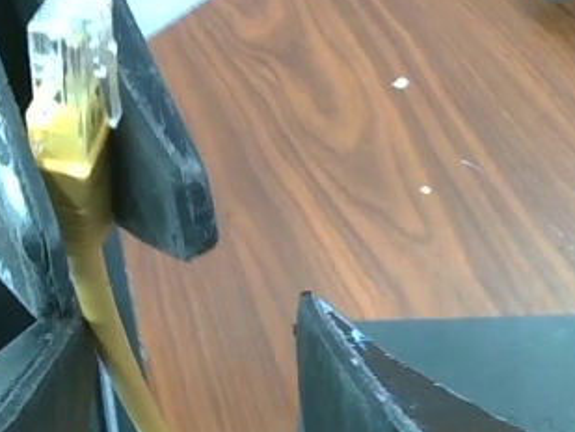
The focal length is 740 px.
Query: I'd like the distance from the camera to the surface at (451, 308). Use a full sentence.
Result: The distance from the camera to the surface at (451, 308) is 37.0cm.
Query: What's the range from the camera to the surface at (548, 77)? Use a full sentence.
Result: The surface at (548, 77) has a depth from the camera of 42.3cm.
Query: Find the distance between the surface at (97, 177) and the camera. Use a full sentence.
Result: The distance from the camera to the surface at (97, 177) comes out to 11.4cm.
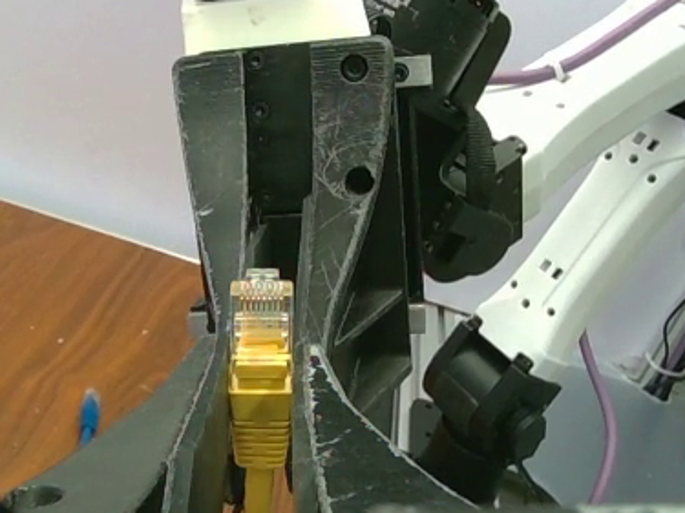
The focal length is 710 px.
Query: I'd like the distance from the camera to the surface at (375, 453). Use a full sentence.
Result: The distance from the camera to the surface at (375, 453) is 8.8cm.
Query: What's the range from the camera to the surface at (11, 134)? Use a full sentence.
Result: The surface at (11, 134) has a depth from the camera of 81.4cm.
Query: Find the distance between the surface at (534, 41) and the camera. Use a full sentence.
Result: The distance from the camera to the surface at (534, 41) comes out to 70.2cm.
